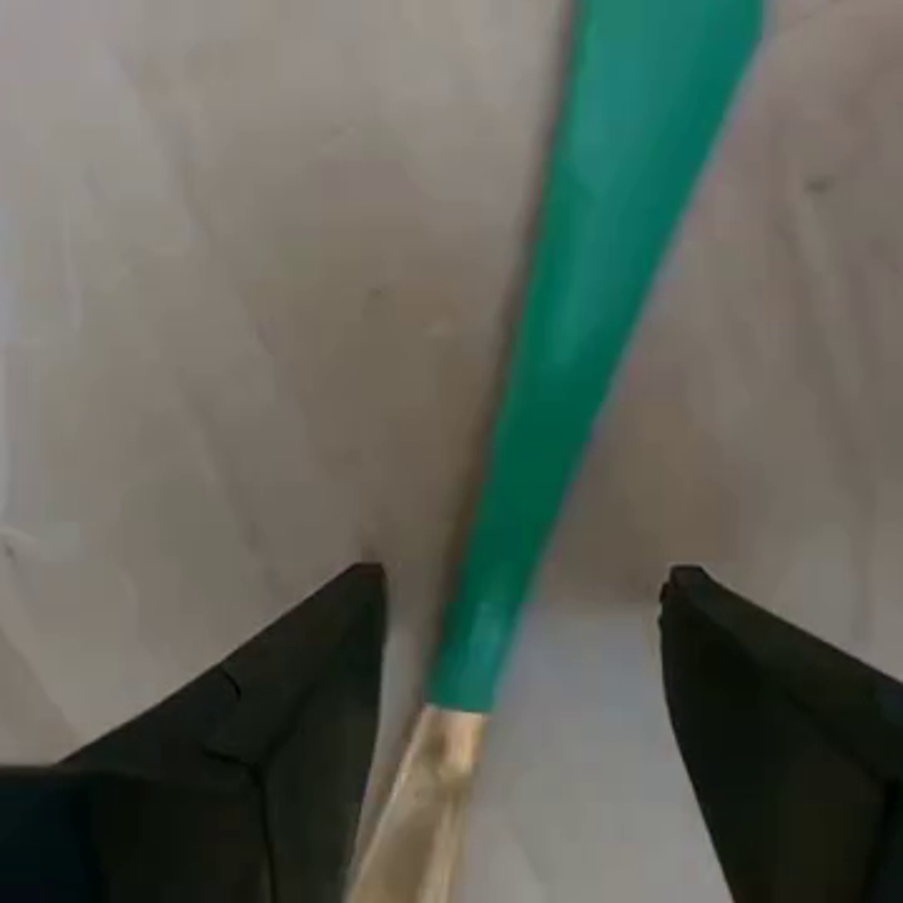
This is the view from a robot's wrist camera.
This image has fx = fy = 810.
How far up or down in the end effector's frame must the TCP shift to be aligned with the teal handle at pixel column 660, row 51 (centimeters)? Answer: up 6.7
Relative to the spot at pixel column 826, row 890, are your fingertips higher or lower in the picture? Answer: Higher
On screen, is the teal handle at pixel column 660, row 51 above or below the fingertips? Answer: Above
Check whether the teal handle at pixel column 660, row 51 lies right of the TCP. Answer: Yes
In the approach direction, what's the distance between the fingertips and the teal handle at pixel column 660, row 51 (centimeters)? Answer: 1.0
